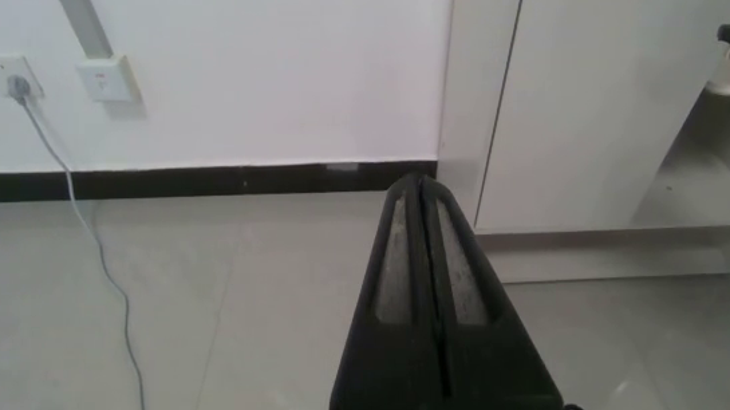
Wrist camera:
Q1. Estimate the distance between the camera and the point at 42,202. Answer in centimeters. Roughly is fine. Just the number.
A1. 96

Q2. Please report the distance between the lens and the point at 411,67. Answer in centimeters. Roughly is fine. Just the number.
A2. 82

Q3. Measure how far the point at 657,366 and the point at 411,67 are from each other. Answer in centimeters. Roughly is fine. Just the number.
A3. 68

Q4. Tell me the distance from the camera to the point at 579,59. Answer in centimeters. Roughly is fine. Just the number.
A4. 52

